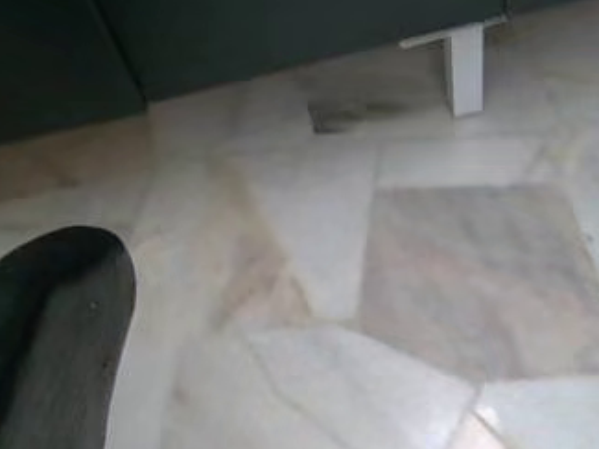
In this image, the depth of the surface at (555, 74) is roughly thirty-eight inches.
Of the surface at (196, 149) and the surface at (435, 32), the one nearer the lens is the surface at (435, 32).
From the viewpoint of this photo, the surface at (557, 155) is thirty-five inches away.
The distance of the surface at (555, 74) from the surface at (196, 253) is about twenty inches.
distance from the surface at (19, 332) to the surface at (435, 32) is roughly twenty-eight inches
